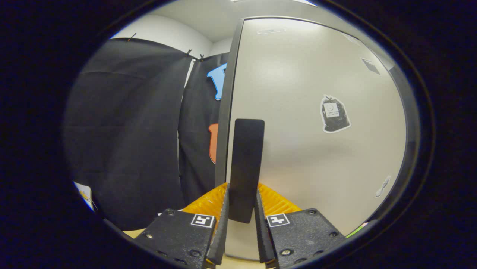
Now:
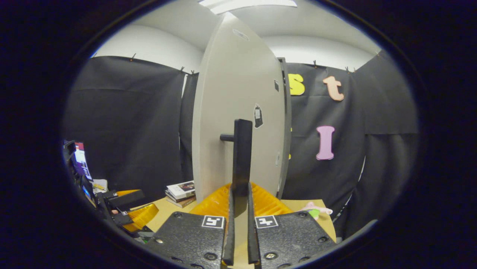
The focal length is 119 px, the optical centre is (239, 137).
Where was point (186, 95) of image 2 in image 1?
[191, 84]
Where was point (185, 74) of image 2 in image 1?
[192, 58]
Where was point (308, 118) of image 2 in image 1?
hidden
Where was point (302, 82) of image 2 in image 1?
hidden
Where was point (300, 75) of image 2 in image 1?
hidden
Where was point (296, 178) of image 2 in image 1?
hidden
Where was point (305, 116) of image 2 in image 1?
hidden
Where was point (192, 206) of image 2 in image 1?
hidden
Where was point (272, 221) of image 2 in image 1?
on the gripper
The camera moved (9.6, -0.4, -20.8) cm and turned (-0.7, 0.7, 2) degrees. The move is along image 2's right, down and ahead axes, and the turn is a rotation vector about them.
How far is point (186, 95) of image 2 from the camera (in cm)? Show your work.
Same point in image 1: (191, 84)
Lens distortion: too large to triangulate
Depth ~ 100.6 cm
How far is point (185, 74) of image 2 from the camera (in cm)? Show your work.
Same point in image 1: (192, 58)
Lens distortion: too large to triangulate
Depth ~ 97.4 cm
